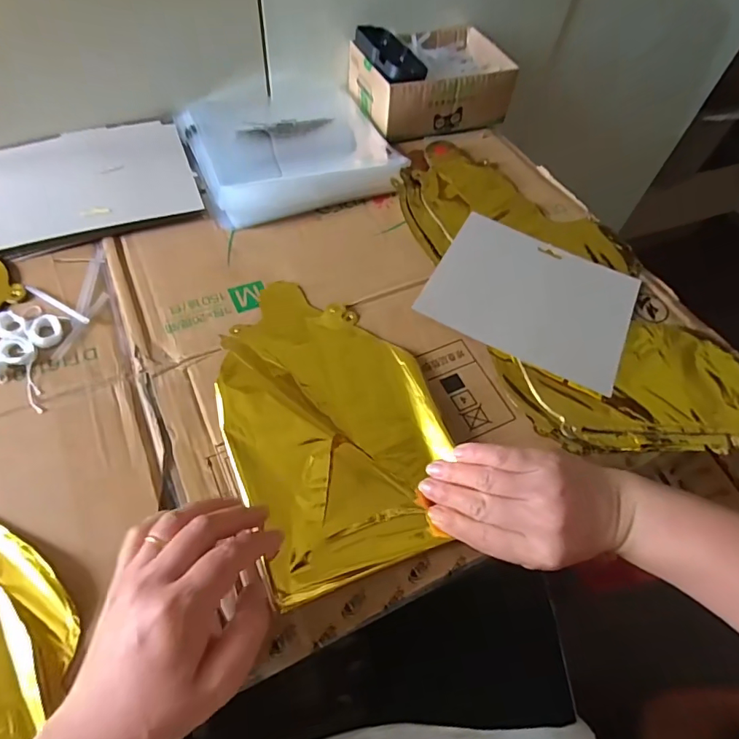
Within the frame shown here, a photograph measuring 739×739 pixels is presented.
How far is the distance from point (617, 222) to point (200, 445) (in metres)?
1.430

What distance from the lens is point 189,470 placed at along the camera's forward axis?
36.4 centimetres

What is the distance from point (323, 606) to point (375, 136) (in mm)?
563

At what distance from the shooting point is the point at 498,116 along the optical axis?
64.4cm

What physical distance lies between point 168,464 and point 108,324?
0.154 metres

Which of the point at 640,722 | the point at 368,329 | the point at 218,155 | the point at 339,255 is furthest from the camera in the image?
the point at 640,722

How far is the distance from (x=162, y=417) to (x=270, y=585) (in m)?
0.159

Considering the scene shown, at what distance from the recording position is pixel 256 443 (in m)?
0.355

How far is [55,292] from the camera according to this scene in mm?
445

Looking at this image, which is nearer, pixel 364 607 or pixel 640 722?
pixel 364 607

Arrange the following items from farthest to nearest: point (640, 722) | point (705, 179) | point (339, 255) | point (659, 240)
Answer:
point (659, 240), point (705, 179), point (640, 722), point (339, 255)

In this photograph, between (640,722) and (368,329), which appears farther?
(640,722)

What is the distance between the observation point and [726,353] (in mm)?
467

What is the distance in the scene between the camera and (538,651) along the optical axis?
0.581 meters

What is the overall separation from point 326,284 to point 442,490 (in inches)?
9.26

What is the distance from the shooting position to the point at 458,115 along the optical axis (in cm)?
62.5

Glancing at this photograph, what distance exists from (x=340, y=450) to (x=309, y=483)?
41 millimetres

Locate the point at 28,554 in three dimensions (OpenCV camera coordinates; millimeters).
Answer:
(-227, 123, 318)

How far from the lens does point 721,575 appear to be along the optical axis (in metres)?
0.301

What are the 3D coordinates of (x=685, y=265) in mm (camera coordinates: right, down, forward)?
(1207, -397, 1824)

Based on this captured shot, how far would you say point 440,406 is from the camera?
16.17 inches

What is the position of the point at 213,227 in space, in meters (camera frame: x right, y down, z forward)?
(-0.166, -0.152, 0.509)

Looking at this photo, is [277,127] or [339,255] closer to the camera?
[339,255]
